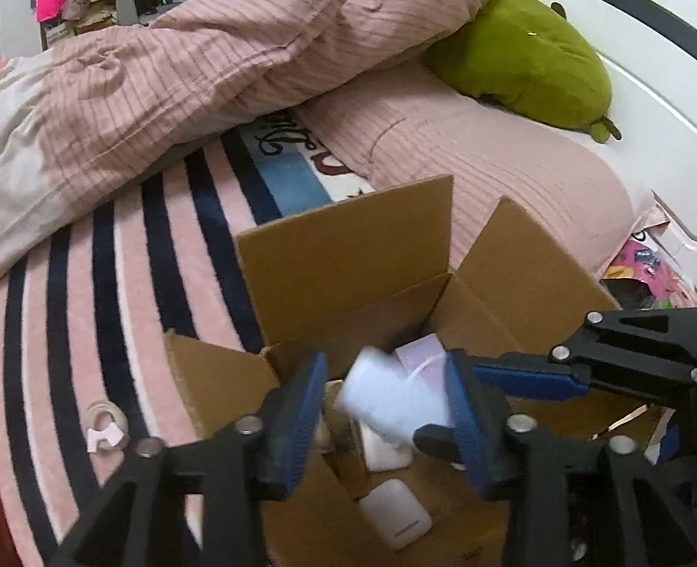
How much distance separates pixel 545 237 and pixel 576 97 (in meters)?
0.405

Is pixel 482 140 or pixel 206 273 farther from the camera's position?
pixel 482 140

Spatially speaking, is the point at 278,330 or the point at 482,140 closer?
the point at 278,330

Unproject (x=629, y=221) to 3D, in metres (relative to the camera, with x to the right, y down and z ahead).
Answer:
(0.378, -0.081, 0.356)

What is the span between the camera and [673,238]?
401mm

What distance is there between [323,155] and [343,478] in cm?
39.7

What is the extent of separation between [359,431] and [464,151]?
332 millimetres

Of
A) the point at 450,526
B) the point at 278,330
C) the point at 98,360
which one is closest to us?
the point at 278,330

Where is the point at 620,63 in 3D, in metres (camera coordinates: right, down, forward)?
(0.466, -0.386, 0.381)

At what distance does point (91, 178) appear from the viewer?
301 millimetres

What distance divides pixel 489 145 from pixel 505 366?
35.8cm

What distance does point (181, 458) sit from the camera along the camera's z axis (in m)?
0.074

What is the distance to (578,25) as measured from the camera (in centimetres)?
41.1

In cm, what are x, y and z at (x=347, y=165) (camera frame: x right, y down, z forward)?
(-0.4, -15.5, 44.5)

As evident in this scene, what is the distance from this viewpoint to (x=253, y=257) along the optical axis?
15.2cm

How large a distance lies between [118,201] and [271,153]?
22.0 centimetres

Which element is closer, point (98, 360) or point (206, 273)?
point (98, 360)

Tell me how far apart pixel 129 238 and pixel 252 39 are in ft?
0.863

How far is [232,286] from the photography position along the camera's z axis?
32.4 centimetres

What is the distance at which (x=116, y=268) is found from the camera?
0.314 m

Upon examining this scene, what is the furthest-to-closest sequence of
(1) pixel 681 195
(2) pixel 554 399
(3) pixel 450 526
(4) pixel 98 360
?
(1) pixel 681 195, (4) pixel 98 360, (3) pixel 450 526, (2) pixel 554 399

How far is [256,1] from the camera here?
0.295 metres

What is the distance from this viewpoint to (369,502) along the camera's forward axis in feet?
0.680
